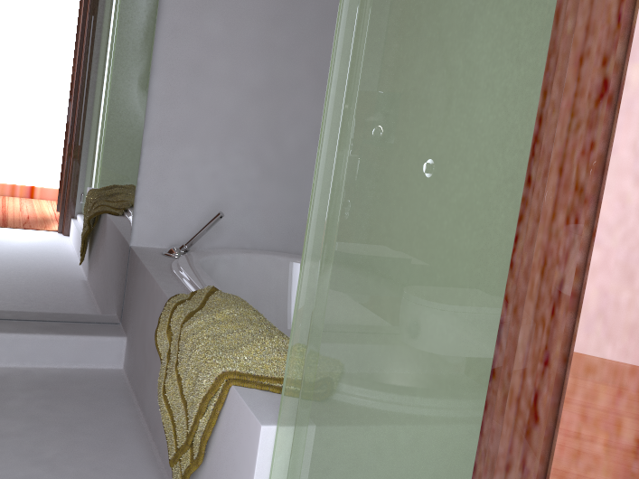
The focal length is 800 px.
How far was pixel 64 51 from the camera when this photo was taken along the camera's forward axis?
2.98 meters

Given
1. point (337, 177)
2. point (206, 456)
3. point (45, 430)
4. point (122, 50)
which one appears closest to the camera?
point (337, 177)

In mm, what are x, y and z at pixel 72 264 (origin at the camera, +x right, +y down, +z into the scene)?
(-969, 97, 3148)

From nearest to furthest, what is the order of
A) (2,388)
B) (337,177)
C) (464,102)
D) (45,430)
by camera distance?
1. (464,102)
2. (337,177)
3. (45,430)
4. (2,388)

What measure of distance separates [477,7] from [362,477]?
0.76m

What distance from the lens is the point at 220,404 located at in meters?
1.86

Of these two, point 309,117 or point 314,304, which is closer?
point 314,304

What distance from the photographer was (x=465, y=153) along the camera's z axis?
1.12 meters

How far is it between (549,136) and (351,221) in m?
0.68

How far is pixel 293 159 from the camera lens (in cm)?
342

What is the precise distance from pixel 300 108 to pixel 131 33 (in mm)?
762

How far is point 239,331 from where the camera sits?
2.07 metres

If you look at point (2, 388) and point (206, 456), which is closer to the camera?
point (206, 456)

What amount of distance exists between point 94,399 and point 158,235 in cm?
75

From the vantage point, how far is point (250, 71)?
10.7 feet

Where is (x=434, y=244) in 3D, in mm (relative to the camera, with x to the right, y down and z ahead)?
(168, 7, 1179)

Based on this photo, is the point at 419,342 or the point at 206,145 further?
the point at 206,145

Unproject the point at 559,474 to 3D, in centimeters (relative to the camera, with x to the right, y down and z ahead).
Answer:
(20, 20, 68)

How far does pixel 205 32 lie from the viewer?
318cm

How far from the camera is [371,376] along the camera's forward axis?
1.33m

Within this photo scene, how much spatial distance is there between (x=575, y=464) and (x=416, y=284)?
56 cm

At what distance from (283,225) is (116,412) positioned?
1119 millimetres

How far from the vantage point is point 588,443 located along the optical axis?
0.67 metres
